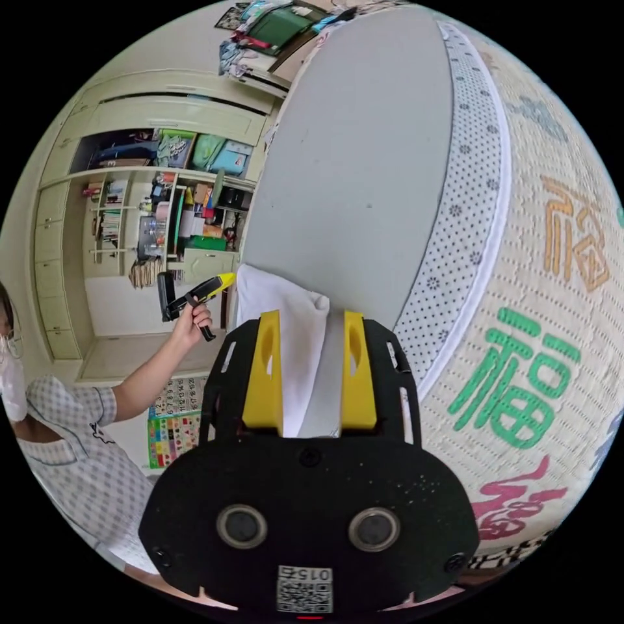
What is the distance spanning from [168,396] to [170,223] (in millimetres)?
2334

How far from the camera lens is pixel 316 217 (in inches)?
10.83

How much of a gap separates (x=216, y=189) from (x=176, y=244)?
1063 millimetres

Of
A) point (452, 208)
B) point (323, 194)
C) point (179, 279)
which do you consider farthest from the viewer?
point (179, 279)

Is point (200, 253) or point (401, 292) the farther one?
point (200, 253)

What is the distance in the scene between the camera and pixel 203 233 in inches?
94.57

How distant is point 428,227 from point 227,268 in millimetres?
2970

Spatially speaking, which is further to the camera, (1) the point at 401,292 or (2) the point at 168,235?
(2) the point at 168,235

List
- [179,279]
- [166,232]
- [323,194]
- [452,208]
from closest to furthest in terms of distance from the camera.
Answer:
[452,208] < [323,194] < [166,232] < [179,279]

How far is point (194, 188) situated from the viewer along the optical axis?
1.92m

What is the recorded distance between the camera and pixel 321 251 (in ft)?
0.88

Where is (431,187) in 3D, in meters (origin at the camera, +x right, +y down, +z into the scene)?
(0.129, -0.140, 0.145)

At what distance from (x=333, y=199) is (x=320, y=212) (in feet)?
0.10

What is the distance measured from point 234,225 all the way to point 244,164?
1.14 m

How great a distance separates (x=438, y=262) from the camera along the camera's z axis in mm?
155

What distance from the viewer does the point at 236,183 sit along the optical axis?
194.3 centimetres

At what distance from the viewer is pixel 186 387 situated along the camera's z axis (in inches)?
81.99

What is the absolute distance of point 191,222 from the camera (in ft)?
7.26

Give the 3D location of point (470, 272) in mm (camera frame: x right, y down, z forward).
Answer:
(150, -41, 132)

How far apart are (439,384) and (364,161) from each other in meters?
0.31

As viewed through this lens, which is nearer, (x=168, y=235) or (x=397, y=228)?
(x=397, y=228)

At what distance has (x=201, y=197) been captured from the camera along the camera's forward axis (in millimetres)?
1957

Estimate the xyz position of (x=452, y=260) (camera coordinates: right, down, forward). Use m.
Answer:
(0.137, -0.055, 0.145)
